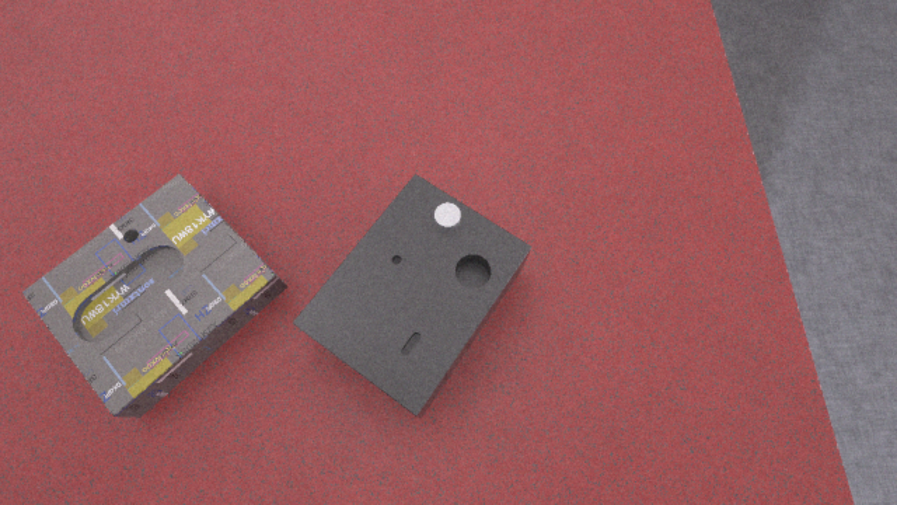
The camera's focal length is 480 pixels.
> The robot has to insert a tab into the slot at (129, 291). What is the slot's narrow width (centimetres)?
3.2
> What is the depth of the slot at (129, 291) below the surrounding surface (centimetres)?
0.6
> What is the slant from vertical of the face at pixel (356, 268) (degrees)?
90
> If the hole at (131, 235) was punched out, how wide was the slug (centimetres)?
1.0
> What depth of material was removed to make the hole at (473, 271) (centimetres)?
1.4
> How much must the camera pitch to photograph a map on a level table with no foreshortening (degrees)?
21
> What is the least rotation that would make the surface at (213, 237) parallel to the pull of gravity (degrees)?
90
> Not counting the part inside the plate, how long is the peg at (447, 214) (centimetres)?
0.6
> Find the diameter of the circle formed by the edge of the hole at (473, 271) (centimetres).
2.1
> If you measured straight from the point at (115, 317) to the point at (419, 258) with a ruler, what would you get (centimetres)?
19.5
